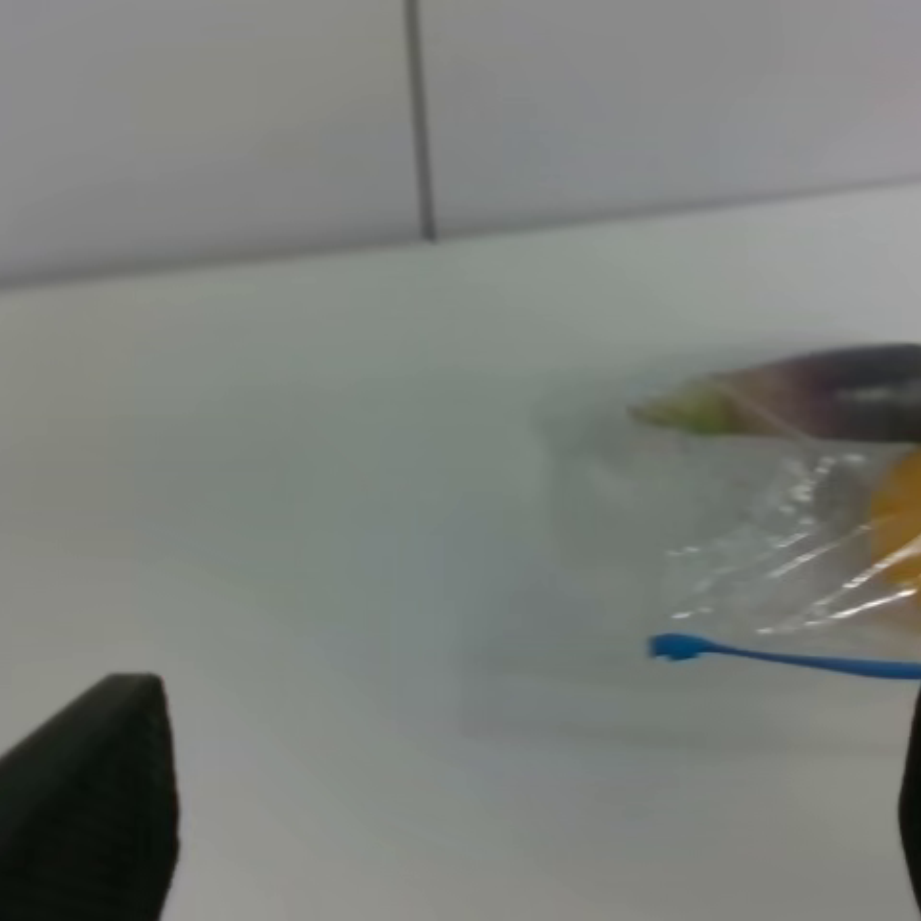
Straight-line distance, gripper fingertips to the bag at (849, 559)?
A: 38 cm B: 5 cm C: 9 cm D: 19 cm
A
